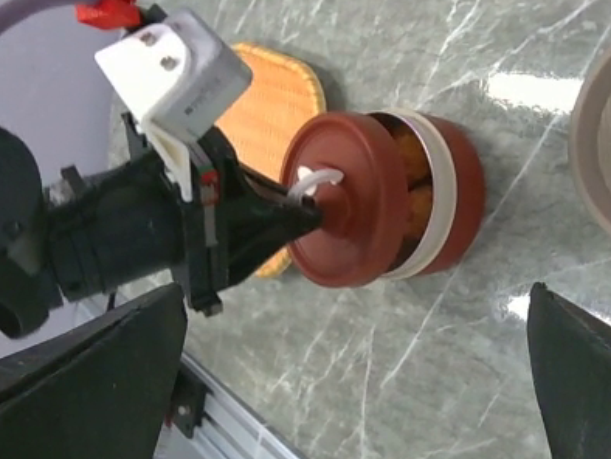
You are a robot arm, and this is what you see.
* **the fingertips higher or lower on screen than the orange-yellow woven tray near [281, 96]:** Lower.
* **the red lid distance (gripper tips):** 23.0 cm.
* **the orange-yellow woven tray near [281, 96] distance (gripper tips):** 43.1 cm.
